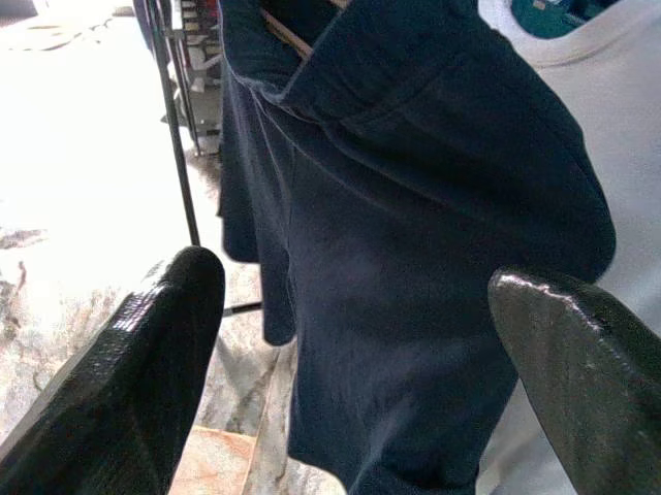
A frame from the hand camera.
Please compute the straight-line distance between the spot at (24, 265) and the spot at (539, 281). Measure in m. Roughly 1.124 m.
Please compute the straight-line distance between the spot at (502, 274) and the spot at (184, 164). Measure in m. Roughly 0.758 m.
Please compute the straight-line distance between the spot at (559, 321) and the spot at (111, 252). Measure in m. Roughly 1.057 m.
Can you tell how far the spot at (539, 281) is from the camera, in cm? Approximately 8.3 cm.
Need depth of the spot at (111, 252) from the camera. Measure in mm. Close to 972 mm.
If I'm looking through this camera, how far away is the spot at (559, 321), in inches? It's about 3.0 in away.
